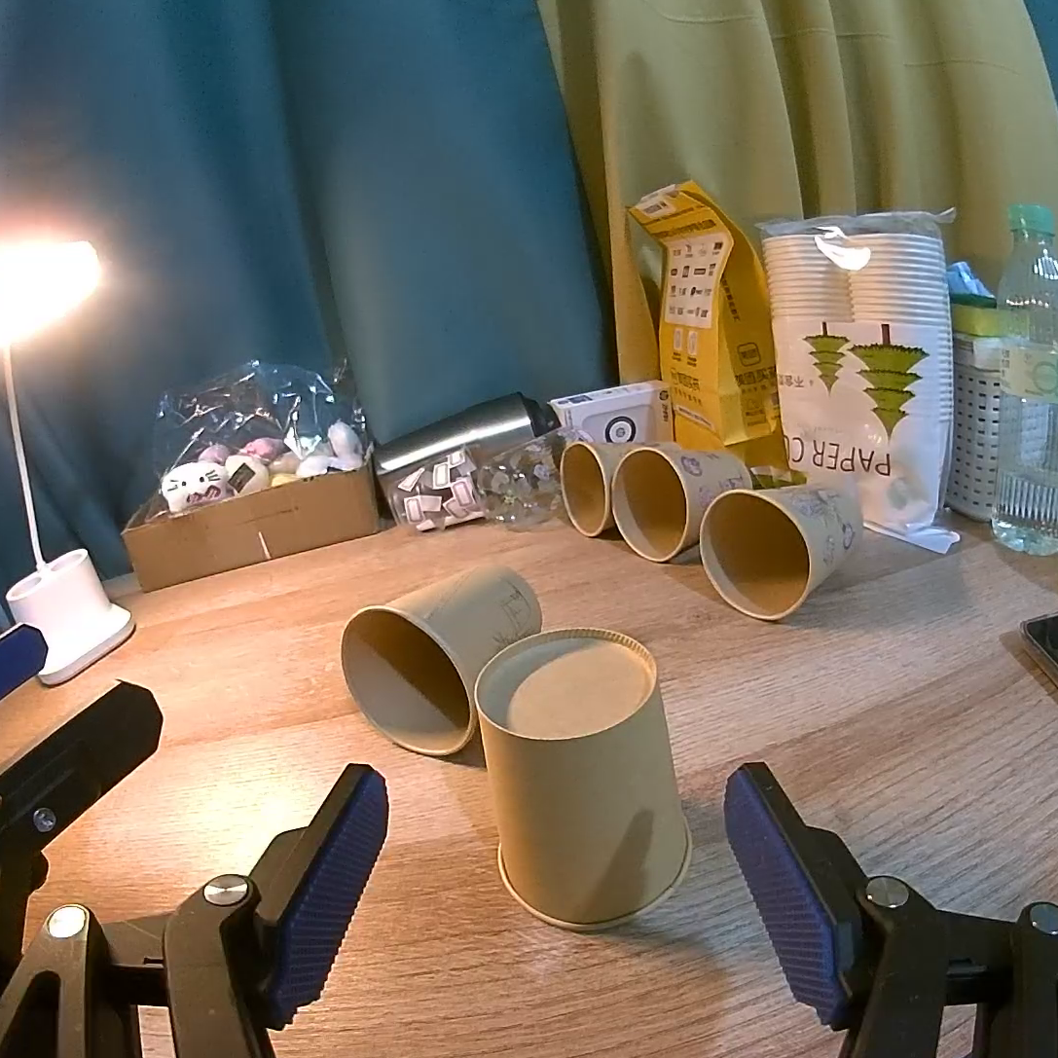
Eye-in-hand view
**Question:** Depth check: which is nearer the camera, the tan paper cup at (594, 833) or the cardboard box at (297, 517)? Answer in JSON.
**Answer:** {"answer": "tan paper cup"}

**Question:** Could a parallel gripper set to 3.4 in close around the tan paper cup at (594, 833)? Answer in JSON.
**Answer:** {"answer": true}

**Question:** Could you tell me how far apart the cardboard box at (297, 517) and the tan paper cup at (594, 833) really are (inches)? Answer in JSON.
**Answer:** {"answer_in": 17.4}

